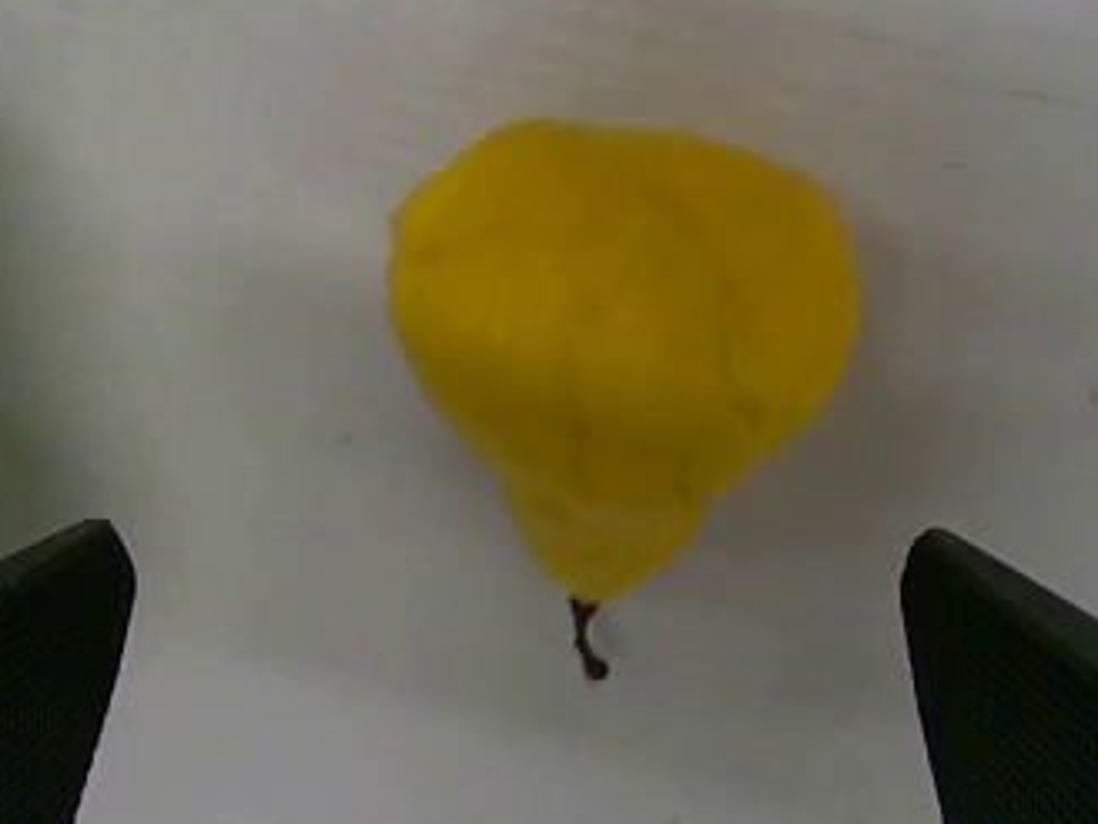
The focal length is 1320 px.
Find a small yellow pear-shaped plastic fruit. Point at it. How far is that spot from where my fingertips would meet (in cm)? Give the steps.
Where the fingertips would meet: pixel (511, 551), depth ≈ 14.9 cm
Small yellow pear-shaped plastic fruit: pixel (624, 346), depth ≈ 16.3 cm
Ahead = object depth − fingertip depth = 16.3 − 14.9 = 1.4 cm
Right of the fingertips ≈ 1.3 cm
Down from the fingertips ≈ -2.4 cm
Distance = √(ahead² + right² + down²) = √(1.4² + 1.3² + (-2.4)²) = 3.1 cm
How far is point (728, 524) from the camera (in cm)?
24.0
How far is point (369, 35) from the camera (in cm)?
21.5
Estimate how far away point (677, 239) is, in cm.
16.3
